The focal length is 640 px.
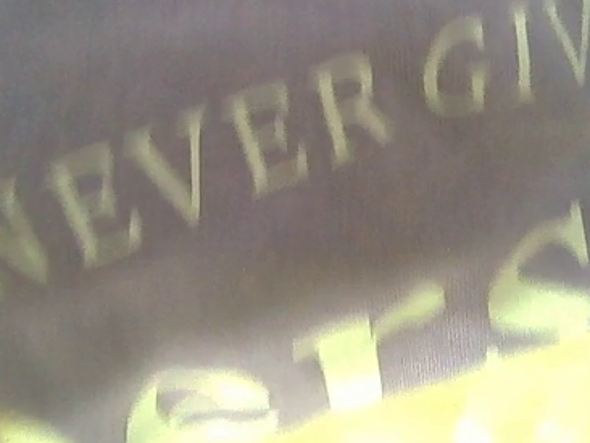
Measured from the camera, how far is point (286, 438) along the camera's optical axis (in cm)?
12.9

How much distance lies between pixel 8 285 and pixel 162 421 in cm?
3.4

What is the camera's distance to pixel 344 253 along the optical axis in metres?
0.081

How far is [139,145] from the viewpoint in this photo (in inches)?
2.69

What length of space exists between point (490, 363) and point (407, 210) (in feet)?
0.154

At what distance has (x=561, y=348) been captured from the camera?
124mm

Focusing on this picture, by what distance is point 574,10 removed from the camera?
7.4 centimetres

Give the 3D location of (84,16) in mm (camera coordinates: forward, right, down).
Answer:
(64, -22, -21)

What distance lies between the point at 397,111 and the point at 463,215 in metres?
0.020

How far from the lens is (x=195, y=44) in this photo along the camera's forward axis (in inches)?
2.59

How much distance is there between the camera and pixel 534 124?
0.263ft

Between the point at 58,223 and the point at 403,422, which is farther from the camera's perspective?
the point at 403,422

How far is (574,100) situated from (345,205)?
32 mm

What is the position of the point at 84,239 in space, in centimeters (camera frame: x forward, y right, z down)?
(7.1, -2.4, 0.2)

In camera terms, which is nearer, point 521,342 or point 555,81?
point 555,81

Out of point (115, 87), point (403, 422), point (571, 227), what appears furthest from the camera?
point (403, 422)

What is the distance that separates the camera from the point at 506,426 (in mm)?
127

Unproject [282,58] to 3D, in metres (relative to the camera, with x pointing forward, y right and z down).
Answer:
(0.068, -0.001, -0.018)

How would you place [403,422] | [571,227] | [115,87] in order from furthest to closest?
1. [403,422]
2. [571,227]
3. [115,87]

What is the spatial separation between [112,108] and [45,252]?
0.060ft

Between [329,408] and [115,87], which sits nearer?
[115,87]

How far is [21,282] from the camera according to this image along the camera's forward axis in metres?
0.072
